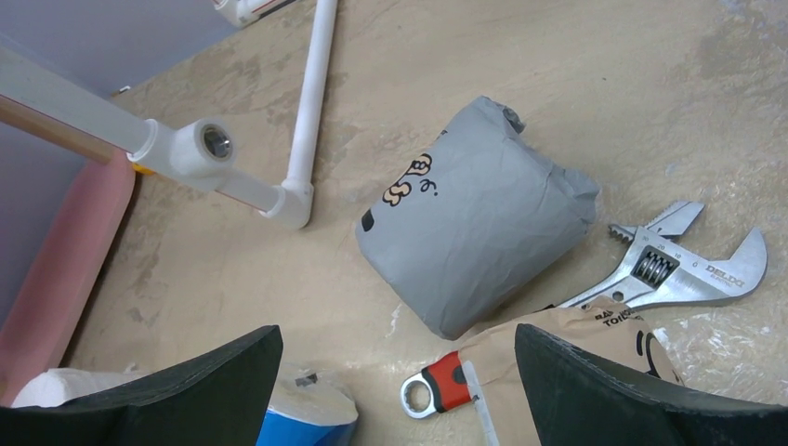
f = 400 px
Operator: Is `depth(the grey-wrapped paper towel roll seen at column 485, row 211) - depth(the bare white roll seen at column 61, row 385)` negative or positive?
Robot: Negative.
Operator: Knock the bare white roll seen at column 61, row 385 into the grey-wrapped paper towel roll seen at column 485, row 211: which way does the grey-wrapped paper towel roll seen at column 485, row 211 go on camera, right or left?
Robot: Right.
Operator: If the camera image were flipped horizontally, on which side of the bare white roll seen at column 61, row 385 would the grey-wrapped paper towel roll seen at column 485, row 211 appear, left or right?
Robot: Left.
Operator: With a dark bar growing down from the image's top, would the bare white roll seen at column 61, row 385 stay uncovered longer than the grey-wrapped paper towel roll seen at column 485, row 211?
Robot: Yes.
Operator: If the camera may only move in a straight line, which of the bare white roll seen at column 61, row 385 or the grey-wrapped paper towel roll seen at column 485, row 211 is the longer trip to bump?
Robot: The bare white roll.
